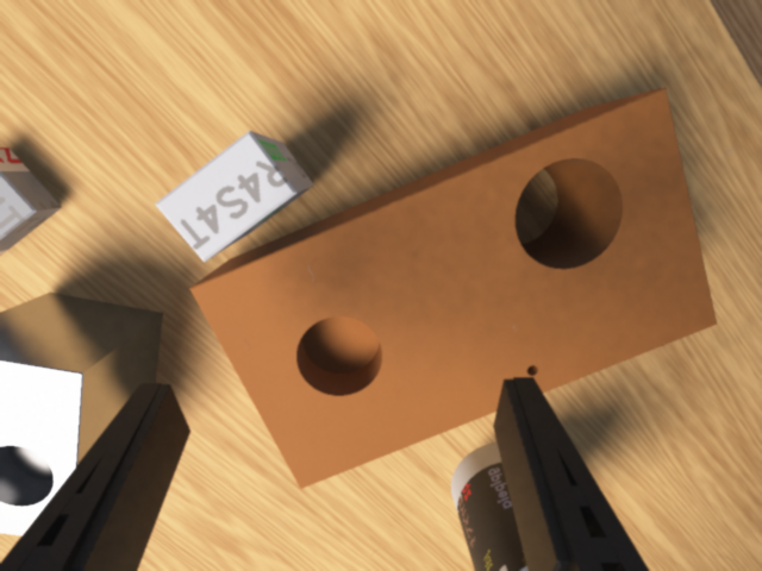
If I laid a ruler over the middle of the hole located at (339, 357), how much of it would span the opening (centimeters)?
roughly 3.0 centimetres
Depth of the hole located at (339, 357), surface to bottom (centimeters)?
roughly 1.8 centimetres
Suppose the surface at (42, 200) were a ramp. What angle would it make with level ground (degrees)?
roughly 90°
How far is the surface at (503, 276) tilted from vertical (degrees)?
roughly 90°
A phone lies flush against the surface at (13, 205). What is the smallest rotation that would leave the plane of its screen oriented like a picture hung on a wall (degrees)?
roughly 90°
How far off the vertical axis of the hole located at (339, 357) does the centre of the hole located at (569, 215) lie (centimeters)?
roughly 9.0 centimetres
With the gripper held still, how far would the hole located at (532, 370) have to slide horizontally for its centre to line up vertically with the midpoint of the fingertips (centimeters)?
roughly 7.0 centimetres
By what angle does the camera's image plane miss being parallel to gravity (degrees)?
roughly 75°
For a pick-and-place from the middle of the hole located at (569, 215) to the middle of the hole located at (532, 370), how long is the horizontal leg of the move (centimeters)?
roughly 5.6 centimetres
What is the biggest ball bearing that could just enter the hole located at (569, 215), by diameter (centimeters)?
roughly 3.6 centimetres
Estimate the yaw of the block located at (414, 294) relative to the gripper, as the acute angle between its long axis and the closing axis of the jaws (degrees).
roughly 21°
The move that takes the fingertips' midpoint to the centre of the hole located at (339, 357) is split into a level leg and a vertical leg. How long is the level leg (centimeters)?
roughly 1.1 centimetres
